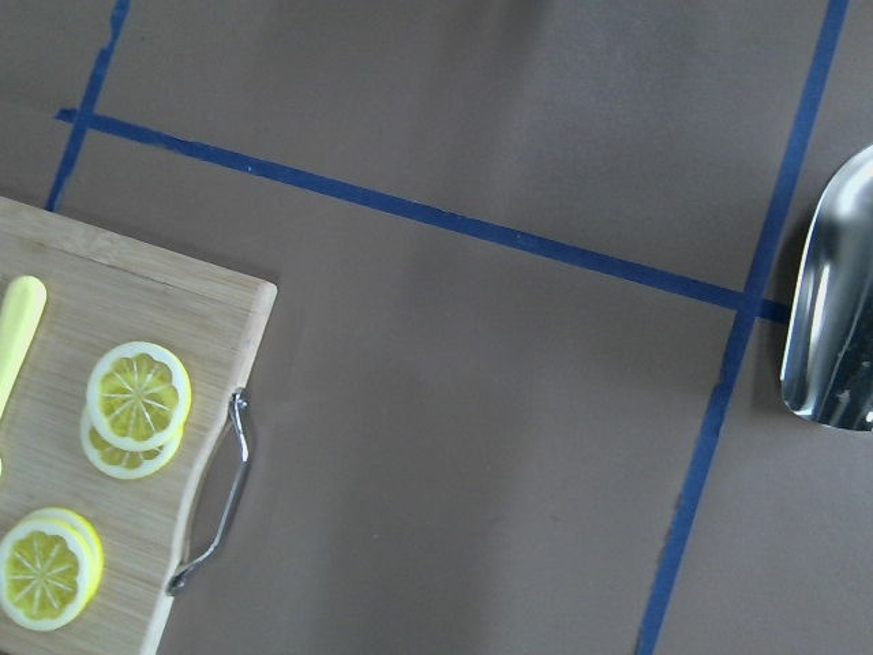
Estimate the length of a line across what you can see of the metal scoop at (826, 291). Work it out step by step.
True size ≈ 12.3 cm
Edges: (826, 186), (826, 425)
Apparent size = 425 − 186 = 239 px
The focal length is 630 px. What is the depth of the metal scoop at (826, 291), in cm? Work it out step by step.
Distance from the camera = focal length × true size ÷ apparent size = 630 × 12.3 ÷ 239 = 32.4 cm
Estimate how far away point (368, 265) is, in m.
0.359
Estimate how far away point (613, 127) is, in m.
0.349
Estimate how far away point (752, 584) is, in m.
0.325
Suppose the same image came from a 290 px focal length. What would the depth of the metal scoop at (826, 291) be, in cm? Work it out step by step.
Distance from the camera = focal length × true size ÷ apparent size = 290 × 12.3 ÷ 239 = 14.9 cm
